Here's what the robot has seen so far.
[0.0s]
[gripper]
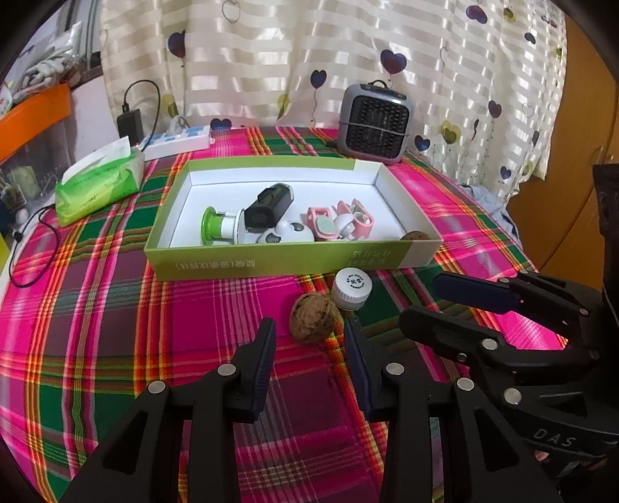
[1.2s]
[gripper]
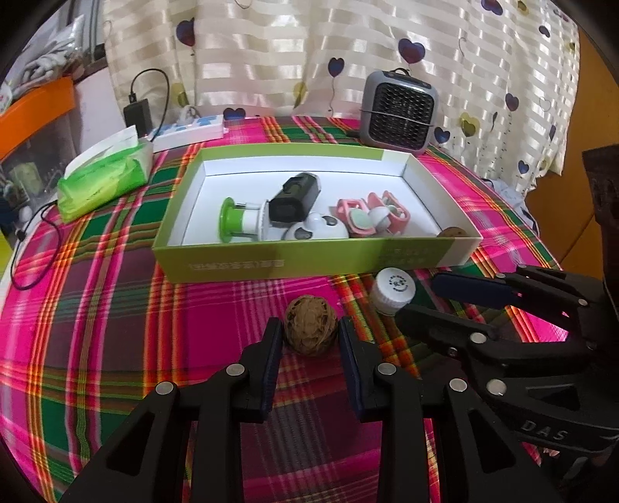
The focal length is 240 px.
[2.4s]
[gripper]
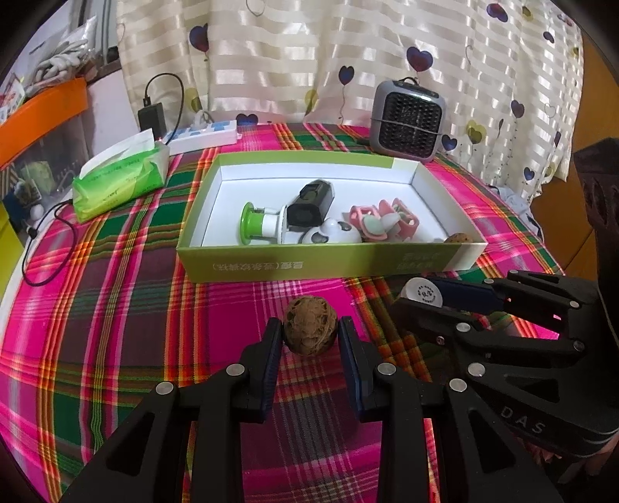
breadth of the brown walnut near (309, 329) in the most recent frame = 2.6 centimetres
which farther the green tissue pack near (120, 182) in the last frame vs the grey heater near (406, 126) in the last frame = the grey heater
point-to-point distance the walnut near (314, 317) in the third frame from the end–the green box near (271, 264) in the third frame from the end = 5.5 centimetres
